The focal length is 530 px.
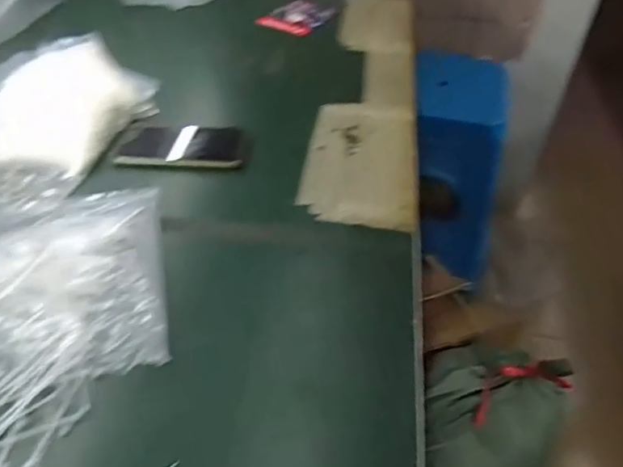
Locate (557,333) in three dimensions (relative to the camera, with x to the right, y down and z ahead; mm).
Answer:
(890, 359, 1963)

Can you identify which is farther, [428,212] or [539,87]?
[539,87]

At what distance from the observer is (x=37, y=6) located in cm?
86.6

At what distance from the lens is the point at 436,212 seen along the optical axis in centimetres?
124.5

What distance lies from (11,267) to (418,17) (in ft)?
3.528

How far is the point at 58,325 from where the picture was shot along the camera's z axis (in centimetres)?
47.5

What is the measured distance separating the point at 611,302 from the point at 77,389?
181.8 cm

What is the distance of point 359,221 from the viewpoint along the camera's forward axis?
58.3 centimetres

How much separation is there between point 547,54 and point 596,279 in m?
0.861

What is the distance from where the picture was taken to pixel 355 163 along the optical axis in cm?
64.7

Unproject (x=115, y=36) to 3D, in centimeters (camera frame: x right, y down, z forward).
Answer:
(-49.4, -49.7, 131.6)

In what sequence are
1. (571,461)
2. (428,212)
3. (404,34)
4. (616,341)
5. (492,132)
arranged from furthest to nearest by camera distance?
1. (571,461)
2. (616,341)
3. (428,212)
4. (492,132)
5. (404,34)

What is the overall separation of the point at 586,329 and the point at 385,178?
5.191 feet

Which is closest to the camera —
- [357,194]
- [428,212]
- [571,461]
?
[357,194]

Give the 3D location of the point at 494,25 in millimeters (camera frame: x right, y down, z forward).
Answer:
(461, -526, 1336)

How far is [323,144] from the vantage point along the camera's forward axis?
2.243ft

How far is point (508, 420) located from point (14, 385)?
56.3cm

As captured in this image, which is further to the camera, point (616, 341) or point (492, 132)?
point (616, 341)

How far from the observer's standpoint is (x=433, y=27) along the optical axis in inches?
50.05

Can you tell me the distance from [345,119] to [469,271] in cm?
69.3

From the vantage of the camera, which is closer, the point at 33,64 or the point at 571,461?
the point at 33,64

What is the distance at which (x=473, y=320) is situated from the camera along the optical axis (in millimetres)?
1053

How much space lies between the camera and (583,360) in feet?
6.144
